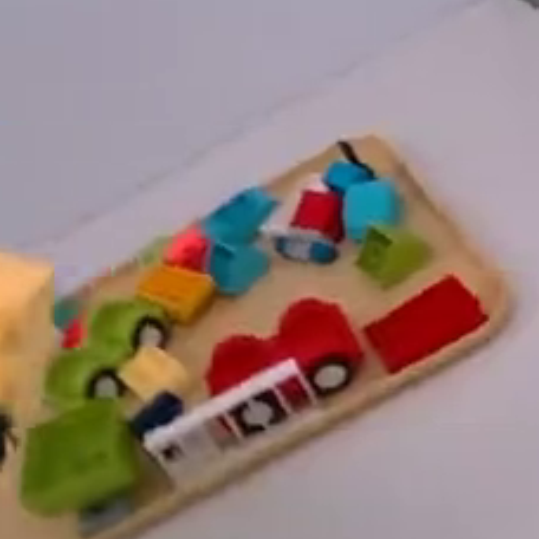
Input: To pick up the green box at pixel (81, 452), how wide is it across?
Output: Roughly 0.074 m
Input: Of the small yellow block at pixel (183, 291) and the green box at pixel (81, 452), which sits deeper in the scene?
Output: The small yellow block
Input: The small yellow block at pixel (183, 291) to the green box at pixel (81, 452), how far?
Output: Roughly 0.145 m
